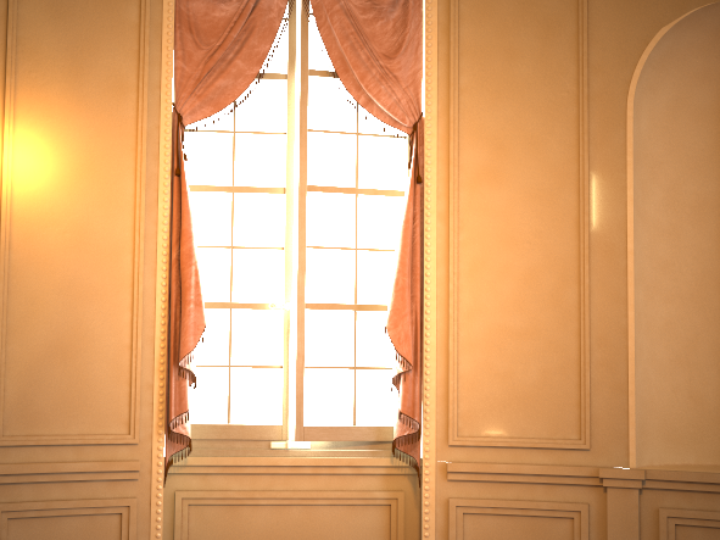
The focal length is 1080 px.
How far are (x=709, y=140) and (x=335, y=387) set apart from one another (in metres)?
2.32

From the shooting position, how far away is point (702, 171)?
18.6 feet

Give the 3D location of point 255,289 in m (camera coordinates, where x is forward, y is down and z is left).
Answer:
(5.73, 0.10, 0.56)

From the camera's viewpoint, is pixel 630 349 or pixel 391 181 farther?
pixel 391 181

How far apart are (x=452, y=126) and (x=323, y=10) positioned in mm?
916

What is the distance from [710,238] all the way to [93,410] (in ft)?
10.6

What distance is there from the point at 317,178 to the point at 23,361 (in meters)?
1.77

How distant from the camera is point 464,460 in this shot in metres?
5.48

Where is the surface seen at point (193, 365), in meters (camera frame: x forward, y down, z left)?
(5.36, 0.47, 0.83)

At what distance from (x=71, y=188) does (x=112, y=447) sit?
129cm

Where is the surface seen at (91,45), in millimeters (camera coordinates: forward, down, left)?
(5349, -1115, 1335)

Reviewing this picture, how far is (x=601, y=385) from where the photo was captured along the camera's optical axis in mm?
5364

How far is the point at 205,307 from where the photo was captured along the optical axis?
567 cm

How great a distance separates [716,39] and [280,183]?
2.35m

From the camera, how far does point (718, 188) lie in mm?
5653

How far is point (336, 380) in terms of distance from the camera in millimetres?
5664

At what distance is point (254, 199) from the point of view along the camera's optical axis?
5769 millimetres

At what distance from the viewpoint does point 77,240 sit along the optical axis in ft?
17.2

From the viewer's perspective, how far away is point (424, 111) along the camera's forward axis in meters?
5.66
